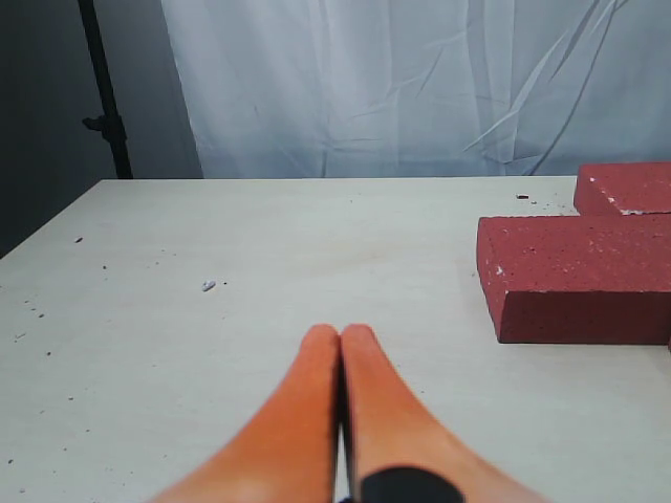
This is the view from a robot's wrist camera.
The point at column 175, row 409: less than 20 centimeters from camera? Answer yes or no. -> no
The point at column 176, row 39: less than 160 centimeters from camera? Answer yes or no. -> yes
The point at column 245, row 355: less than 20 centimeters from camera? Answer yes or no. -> no
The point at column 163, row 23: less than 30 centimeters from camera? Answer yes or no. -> no
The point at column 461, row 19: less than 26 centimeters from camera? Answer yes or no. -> no
